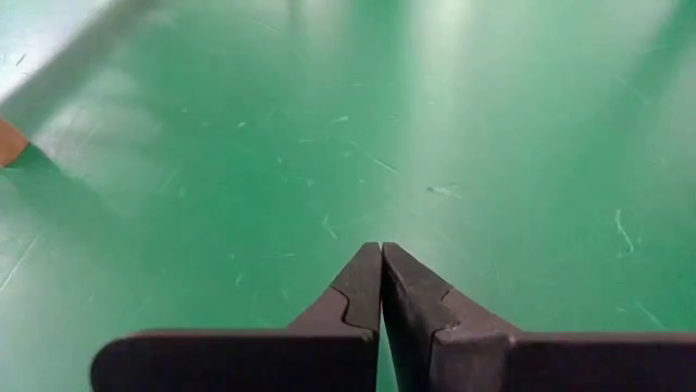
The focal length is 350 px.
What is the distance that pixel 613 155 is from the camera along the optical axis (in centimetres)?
16.4

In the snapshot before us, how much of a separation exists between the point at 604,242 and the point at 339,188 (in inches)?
4.40

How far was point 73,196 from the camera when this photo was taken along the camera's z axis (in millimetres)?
171

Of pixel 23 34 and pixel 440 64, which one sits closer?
pixel 440 64

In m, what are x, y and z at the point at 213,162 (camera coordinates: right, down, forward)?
(-0.069, -0.018, 0.176)

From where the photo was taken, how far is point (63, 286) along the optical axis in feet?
0.476

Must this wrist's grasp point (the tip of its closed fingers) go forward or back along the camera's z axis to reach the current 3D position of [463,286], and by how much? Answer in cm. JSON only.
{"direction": "forward", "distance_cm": 2.5}

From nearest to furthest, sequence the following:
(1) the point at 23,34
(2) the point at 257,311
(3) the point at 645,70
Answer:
(2) the point at 257,311, (3) the point at 645,70, (1) the point at 23,34

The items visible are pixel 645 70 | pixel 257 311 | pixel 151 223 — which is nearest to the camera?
pixel 257 311

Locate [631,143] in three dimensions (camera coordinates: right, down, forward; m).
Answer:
(0.134, -0.027, 0.166)

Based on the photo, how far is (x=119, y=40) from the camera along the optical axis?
0.794 feet

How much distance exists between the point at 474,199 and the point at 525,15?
0.501 ft

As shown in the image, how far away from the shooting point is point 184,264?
0.483 ft

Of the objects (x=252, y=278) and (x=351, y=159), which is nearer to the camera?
(x=252, y=278)

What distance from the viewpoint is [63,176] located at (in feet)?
0.584

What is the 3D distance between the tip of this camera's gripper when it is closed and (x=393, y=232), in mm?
41

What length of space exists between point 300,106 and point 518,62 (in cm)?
12.8

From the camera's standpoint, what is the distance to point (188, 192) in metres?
0.168

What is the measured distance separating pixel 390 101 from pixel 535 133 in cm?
7.5

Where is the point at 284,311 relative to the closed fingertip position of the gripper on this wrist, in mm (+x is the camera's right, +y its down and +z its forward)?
(-35, 24, 24)

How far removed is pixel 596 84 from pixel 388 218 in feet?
0.465

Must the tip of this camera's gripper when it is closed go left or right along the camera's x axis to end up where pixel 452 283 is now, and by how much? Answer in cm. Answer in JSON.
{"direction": "right", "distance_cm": 2.9}

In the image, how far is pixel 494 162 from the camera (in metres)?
0.165

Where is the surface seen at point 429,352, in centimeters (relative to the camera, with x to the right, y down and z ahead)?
(1.4, 2.7, 6.1)

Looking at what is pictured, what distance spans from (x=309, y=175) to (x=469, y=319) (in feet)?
0.391

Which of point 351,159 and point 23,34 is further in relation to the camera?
point 23,34

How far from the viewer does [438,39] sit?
0.719 feet
